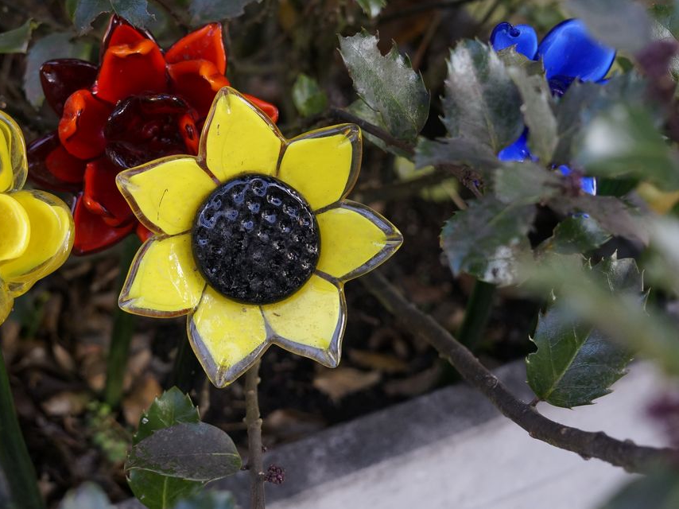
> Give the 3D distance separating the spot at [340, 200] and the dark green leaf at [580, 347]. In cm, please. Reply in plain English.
The segment joining the spot at [340, 200] and the dark green leaf at [580, 347] has a length of 11.2 centimeters.
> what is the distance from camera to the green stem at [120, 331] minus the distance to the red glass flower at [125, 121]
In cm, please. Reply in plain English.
The extra depth of the green stem at [120, 331] over the red glass flower at [125, 121] is 18.3 centimeters.
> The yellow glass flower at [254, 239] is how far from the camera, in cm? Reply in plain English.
The range from the camera to the yellow glass flower at [254, 239] is 38.0 centimeters.
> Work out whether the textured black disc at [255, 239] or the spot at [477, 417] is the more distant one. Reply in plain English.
Measured from the camera, the farther of the textured black disc at [255, 239] and the spot at [477, 417] is the spot at [477, 417].
